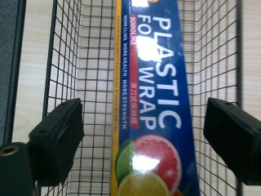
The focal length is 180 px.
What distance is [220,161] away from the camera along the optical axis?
214 millimetres

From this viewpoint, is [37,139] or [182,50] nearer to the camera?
[37,139]

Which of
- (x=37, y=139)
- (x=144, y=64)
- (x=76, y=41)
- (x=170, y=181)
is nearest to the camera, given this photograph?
(x=37, y=139)

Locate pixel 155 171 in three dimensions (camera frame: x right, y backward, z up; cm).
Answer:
(1.3, -9.4, -3.9)

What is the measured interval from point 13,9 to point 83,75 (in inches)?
37.15

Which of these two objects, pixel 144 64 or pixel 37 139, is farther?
pixel 144 64

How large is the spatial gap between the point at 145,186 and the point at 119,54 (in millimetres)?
83

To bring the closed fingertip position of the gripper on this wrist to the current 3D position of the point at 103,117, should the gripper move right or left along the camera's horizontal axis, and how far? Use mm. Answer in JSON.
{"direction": "left", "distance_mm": 39}

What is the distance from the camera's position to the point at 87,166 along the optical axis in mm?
204

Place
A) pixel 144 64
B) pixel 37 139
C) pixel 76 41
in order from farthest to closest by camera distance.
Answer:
pixel 76 41 → pixel 144 64 → pixel 37 139

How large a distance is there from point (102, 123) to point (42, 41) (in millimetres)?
123

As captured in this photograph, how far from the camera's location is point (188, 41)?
0.722ft

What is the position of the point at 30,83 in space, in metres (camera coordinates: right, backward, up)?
(-0.118, -0.206, 0.017)

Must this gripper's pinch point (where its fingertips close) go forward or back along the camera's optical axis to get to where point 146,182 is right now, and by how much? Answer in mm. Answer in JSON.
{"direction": "back", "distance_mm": 22}

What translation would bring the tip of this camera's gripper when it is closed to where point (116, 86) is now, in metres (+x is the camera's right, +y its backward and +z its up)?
(-0.016, 0.000, 0.015)

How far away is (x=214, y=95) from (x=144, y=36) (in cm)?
13.8

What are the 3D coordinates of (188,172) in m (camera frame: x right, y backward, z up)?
(0.032, -0.097, -0.041)

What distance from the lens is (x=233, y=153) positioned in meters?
0.076

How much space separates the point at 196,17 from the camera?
0.224 m

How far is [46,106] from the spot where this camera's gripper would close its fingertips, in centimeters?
7.3

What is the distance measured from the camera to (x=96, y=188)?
20.4 centimetres

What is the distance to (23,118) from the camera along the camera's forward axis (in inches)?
7.95

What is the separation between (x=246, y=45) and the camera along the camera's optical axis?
225 mm

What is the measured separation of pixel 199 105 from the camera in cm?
21.6

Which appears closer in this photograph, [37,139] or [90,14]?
[37,139]

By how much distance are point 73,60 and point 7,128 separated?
0.435 ft
